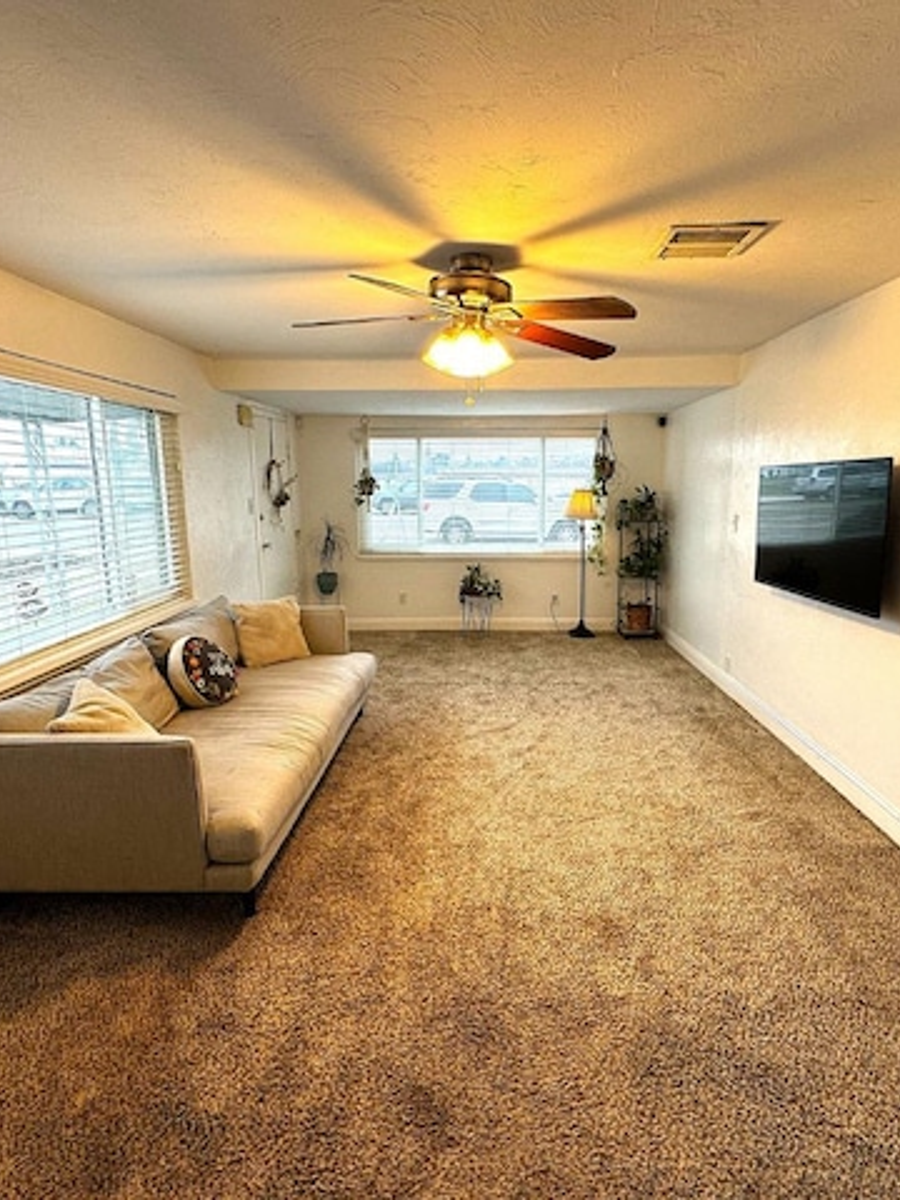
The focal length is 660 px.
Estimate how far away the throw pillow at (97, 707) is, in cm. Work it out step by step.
Endpoints: (48, 728), (158, 733)
Physical size ≈ 38.6 cm
Size in pixels = √((158 - 48)² + (733 - 728)²) = 110 px
Distance = focal length · physical size / size in pixels = 660 · 38.6 / 110 = 231.6 cm
